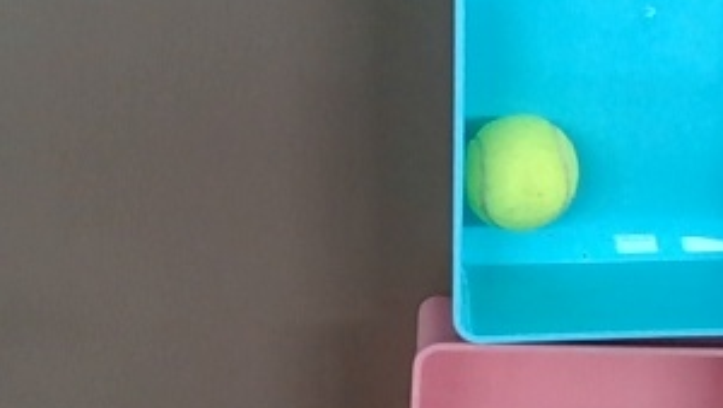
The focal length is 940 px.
- For the tennis ball to end up horizontally centred in the image, which way sideways does it need to move? Return JSON.
- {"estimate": "left"}
- Hey, quick question: would the tennis ball be too wide for the gripper if the fingers open to 10 cm? Return JSON.
- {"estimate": false}
